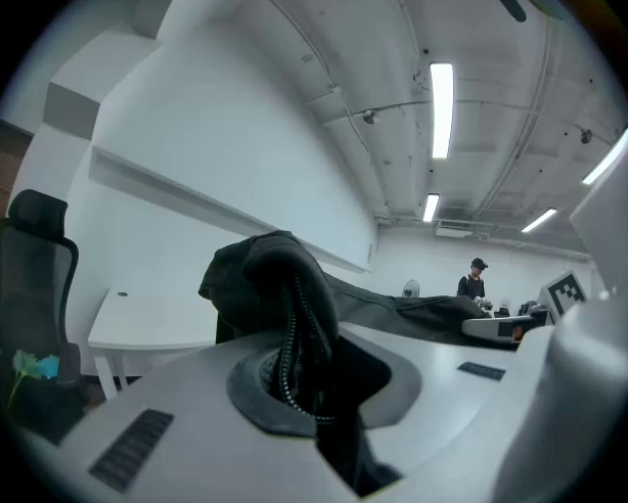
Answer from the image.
Is the distance from the camera to the surface at (x=242, y=228) greater than the distance to the surface at (x=414, y=196)? Reply YES or NO.
Answer:
NO
Which has more distance from the camera: the surface at (x=369, y=178) or the surface at (x=376, y=276)?
Answer:
surface at (x=376, y=276)
Find the distance between the surface at (x=415, y=198) and the camera. Give it in feet. Number only.
Answer:
10
Camera distance of the surface at (x=442, y=254), in feet? Number only.
Answer:
12
How far is the surface at (x=345, y=252) from where the picture was taken, in feet? Number only.
Answer:
9
